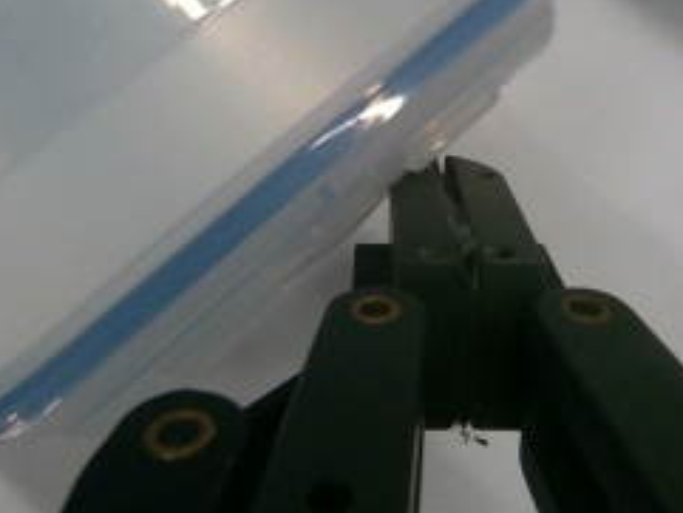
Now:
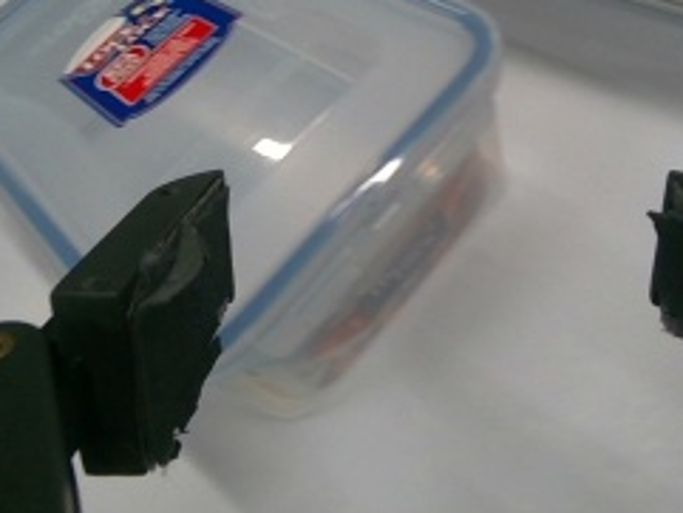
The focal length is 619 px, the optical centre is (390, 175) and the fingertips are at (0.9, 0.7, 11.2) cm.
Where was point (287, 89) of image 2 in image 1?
out of view
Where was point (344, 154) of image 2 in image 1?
[301, 57]
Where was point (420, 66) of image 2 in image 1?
out of view
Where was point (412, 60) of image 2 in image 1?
out of view
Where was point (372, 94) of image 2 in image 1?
out of view
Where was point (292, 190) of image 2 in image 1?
[200, 100]
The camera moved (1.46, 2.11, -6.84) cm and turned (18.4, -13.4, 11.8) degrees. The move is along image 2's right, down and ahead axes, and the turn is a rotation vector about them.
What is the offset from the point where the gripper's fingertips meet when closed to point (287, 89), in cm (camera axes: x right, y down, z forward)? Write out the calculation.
In image 1: out of view, so can't triangulate
Depth ≈ 16.8 cm
Right of the camera = (x − centre x) × depth / focal length = (287 − 390) × 16.8 / 619 = -2.8 cm
Down from the camera = (y − centre y) × depth / focal length = (89 − 175) × 16.8 / 619 = -2.3 cm
From the fingertips = (right, down, depth) − fingertips = (-2.8, -2.3, 16.8) − (0.9, 0.7, 11.2) = (-3.7, -3.0, 5.6) cm
Between the fingers? no
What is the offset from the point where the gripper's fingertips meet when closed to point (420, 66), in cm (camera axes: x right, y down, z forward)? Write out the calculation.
In image 1: out of view, so can't triangulate
Depth ≈ 16.3 cm
Right of the camera = (x − centre x) × depth / focal length = (420 − 390) × 16.3 / 619 = 0.8 cm
Down from the camera = (y − centre y) × depth / focal length = (66 − 175) × 16.3 / 619 = -2.9 cm
From the fingertips = (right, down, depth) − fingertips = (0.8, -2.9, 16.3) − (0.9, 0.7, 11.2) = (-0.1, -3.6, 5.1) cm
Between the fingers? no
